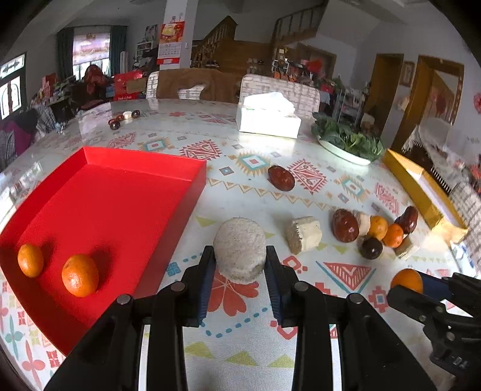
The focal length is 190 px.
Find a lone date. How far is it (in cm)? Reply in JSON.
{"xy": [281, 178], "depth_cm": 23.3}
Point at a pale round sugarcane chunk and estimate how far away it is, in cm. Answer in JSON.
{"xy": [240, 248], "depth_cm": 9.9}
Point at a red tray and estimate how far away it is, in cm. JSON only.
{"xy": [99, 210], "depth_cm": 17.0}
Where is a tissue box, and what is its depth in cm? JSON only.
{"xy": [268, 120], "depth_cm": 36.8}
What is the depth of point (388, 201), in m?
0.273
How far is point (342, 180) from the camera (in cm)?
29.7
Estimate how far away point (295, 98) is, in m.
0.782
